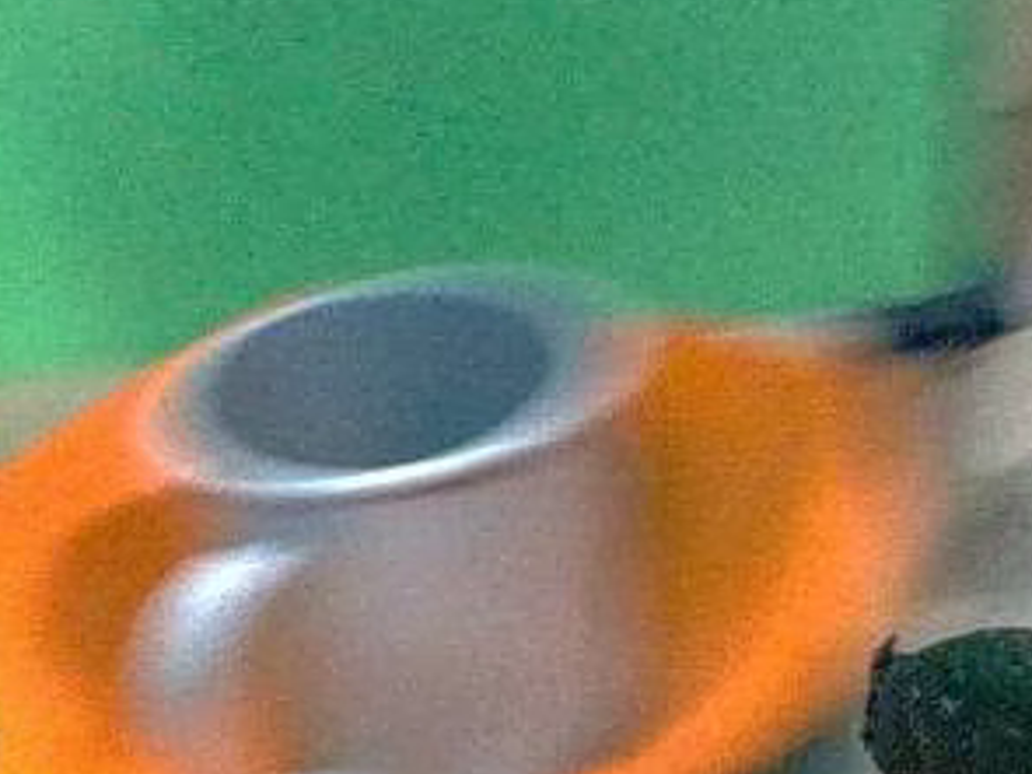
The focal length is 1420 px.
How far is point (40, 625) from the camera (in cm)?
27.5
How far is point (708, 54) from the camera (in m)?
0.38
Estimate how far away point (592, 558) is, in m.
0.23
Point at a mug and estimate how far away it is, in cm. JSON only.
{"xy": [407, 628], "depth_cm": 22.0}
